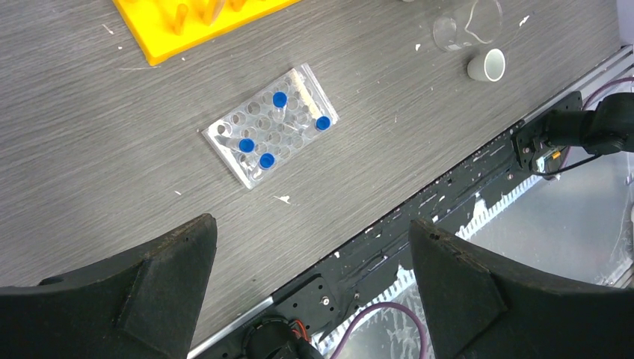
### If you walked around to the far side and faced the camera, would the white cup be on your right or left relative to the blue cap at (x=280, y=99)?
Left.

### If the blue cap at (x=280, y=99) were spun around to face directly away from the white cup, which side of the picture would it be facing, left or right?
Left.

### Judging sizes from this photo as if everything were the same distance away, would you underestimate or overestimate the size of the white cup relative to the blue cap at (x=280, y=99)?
Underestimate.

